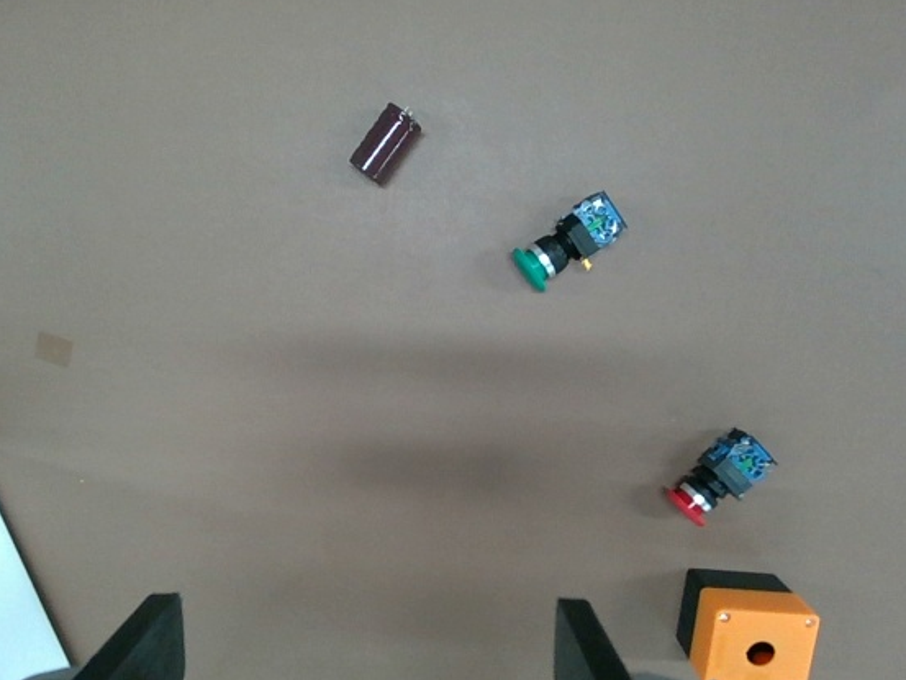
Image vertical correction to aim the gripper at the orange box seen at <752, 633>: Down.
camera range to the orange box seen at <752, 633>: 47.5 cm.
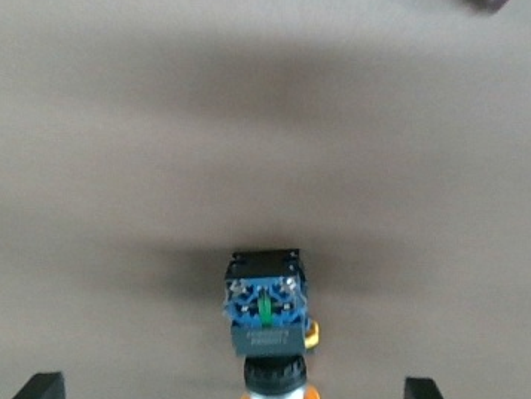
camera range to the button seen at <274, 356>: 26.2 cm.
